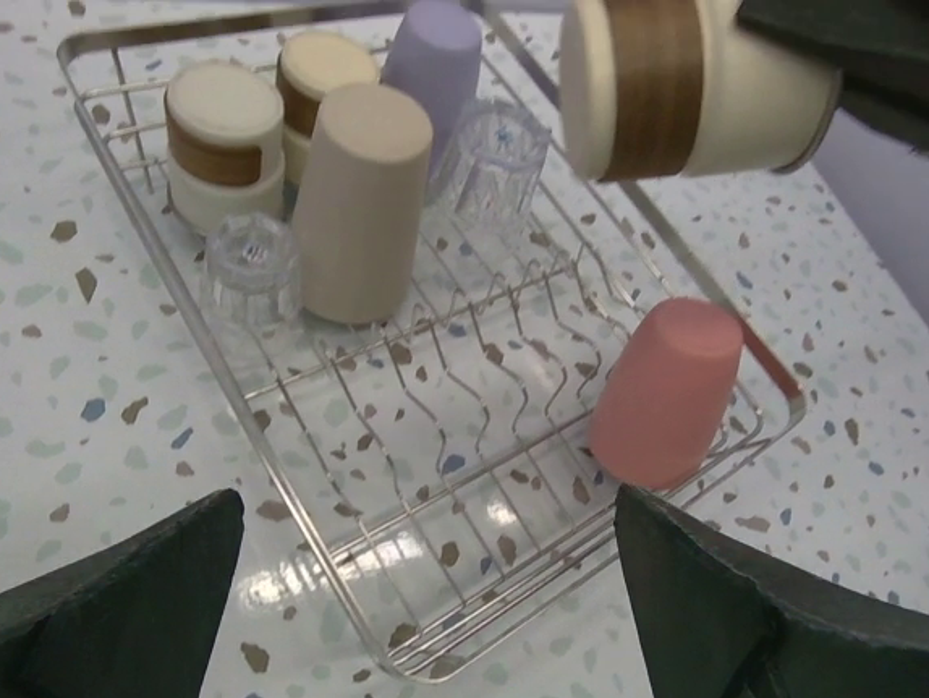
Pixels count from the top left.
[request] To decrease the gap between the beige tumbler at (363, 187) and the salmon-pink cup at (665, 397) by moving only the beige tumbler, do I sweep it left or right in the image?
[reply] right
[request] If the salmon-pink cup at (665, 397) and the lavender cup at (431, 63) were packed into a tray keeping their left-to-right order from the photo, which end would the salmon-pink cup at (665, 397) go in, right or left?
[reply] right
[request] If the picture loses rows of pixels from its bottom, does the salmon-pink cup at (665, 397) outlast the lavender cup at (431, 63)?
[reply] no
